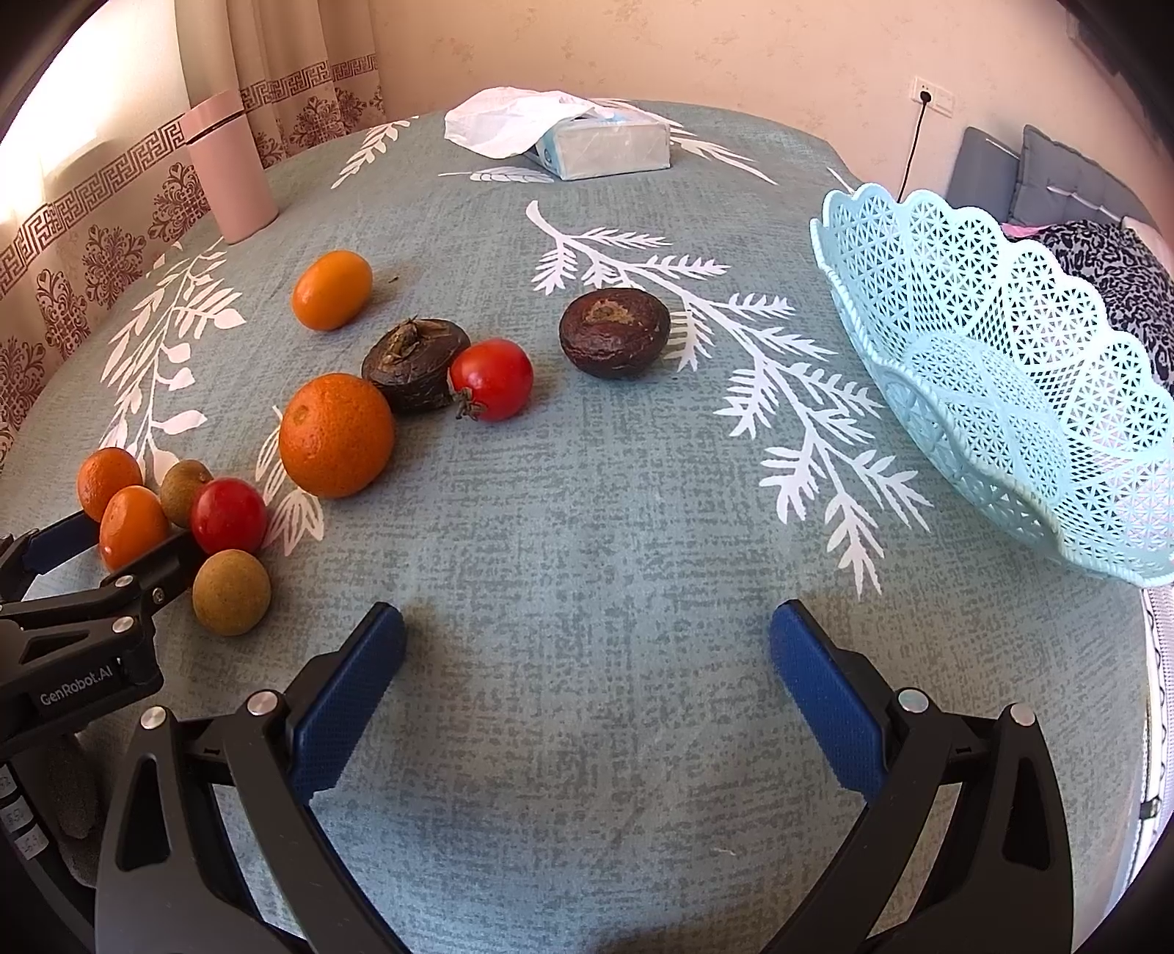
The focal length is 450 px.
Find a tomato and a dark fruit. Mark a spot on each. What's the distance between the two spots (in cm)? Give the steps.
Tomato: pixel (491, 376), depth ~ 13.6 cm
Dark fruit: pixel (613, 332), depth ~ 14.4 cm
Difference in the image plane ~ 4.2 cm
Depth difference = 14.4 - 13.6 = 0.8 cm
Total distance = sqrt(difference in the image plane**2 + depth difference**2) = sqrt(4.2**2 + 0.8**2) = 4.3 cm
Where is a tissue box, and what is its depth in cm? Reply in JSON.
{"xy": [585, 147], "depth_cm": 25.4}
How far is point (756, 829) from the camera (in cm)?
7.7
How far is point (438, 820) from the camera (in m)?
0.081
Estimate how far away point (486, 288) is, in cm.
19.5
